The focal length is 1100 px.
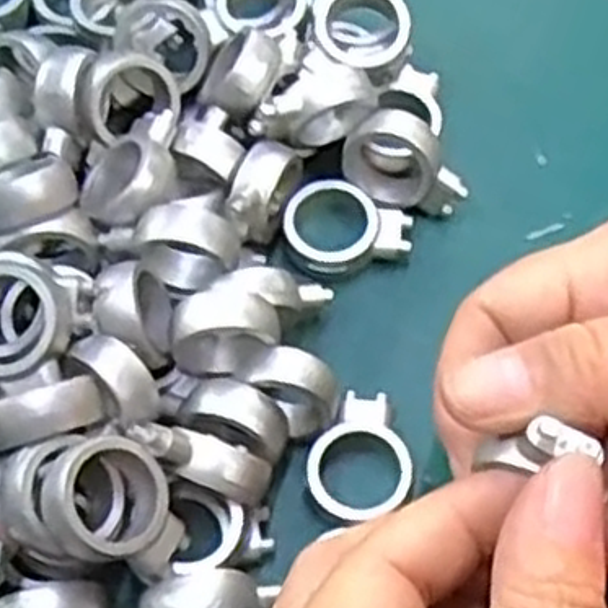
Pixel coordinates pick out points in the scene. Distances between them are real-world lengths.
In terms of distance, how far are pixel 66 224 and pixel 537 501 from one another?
13.8 centimetres

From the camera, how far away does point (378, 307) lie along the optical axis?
296 millimetres

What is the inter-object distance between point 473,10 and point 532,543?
0.668 feet

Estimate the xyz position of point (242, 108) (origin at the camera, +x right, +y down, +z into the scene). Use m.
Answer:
(-0.016, -0.052, 0.296)

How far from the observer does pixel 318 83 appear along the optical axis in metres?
0.29

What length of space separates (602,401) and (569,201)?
0.386 feet

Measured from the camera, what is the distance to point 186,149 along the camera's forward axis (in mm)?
289

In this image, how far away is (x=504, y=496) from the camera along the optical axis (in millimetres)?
200

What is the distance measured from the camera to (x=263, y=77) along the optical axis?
0.974 feet

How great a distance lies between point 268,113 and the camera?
284 mm

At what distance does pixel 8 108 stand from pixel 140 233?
5.3 centimetres

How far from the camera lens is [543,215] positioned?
0.31 metres

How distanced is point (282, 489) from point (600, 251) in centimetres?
9.8

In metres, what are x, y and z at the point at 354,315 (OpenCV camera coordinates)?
(0.014, 0.003, 0.295)

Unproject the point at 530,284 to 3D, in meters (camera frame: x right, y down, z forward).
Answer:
(0.049, -0.004, 0.234)

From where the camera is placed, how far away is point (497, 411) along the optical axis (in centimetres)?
20.5

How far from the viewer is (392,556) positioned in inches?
7.51

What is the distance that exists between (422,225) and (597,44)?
0.08m
